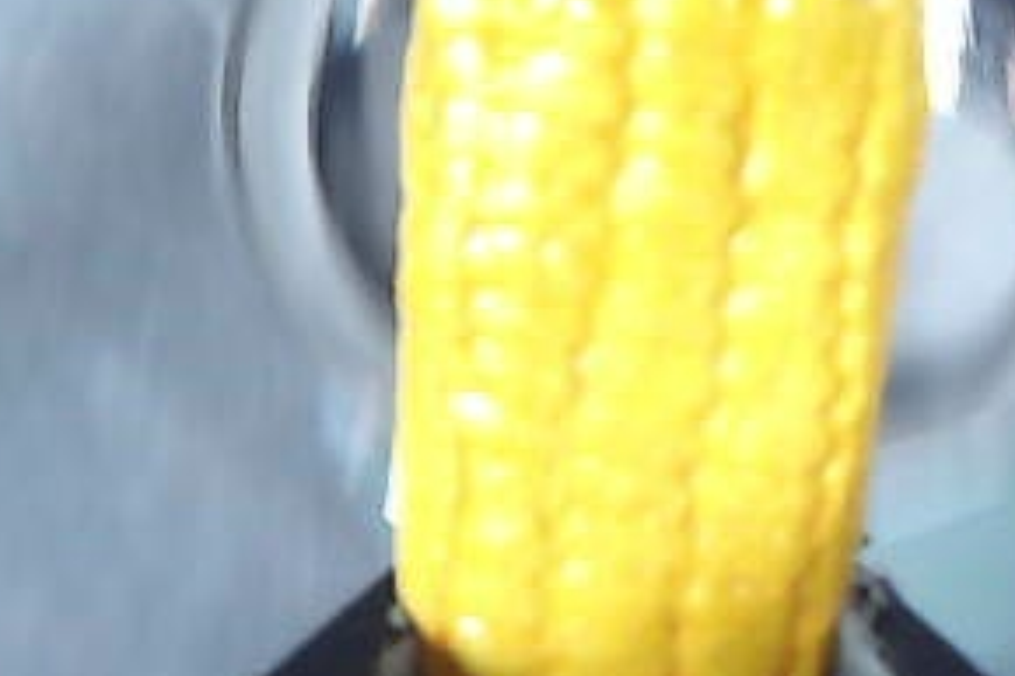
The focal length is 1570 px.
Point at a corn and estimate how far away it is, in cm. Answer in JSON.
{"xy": [666, 96], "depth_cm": 10.4}
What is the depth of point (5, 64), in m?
0.563
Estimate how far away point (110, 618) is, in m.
0.449
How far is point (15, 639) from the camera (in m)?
0.453
